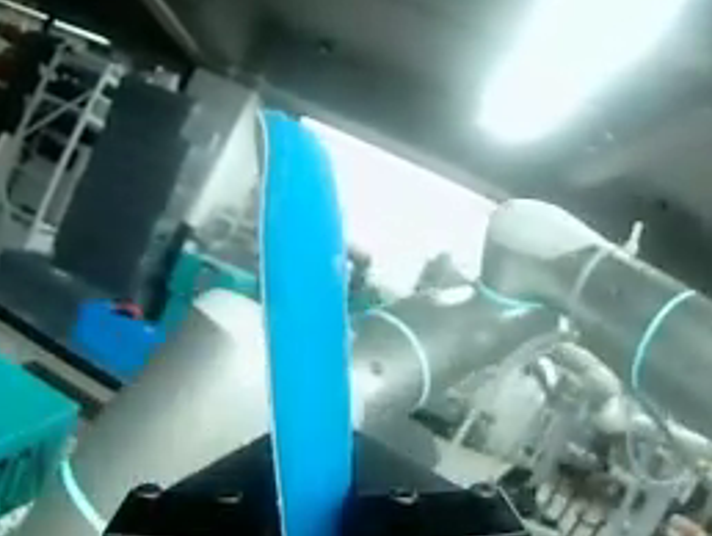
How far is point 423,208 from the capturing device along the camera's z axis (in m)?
6.013

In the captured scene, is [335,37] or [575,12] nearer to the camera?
[575,12]

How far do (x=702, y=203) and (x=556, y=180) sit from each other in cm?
158.8

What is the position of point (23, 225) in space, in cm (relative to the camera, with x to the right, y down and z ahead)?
(-254.6, -29.8, 395.4)

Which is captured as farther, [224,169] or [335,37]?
[224,169]

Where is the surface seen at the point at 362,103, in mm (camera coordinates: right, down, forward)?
(85, -1729, 5999)

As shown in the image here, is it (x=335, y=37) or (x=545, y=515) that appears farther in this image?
(x=335, y=37)

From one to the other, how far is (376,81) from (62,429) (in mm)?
5749

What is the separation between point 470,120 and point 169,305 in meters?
4.381

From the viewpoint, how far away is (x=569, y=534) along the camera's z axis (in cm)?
310.9

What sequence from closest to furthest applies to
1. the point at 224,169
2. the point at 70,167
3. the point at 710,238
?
the point at 70,167, the point at 710,238, the point at 224,169

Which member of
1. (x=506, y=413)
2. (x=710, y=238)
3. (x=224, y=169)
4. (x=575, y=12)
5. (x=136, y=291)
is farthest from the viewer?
(x=224, y=169)

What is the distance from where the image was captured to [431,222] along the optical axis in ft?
19.668

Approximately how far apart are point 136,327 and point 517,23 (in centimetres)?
314.2

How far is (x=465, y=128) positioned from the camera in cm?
588.7

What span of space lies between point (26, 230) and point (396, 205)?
11.866 ft

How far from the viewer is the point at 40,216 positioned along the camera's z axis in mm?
3925

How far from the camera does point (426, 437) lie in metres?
2.282

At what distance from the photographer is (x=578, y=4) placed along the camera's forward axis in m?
2.159

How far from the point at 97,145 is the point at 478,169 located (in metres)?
4.597

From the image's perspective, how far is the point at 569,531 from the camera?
3.129 meters

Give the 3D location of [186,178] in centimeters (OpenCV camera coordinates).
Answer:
(-57.4, -30.1, 190.4)

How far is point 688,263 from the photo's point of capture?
5447mm
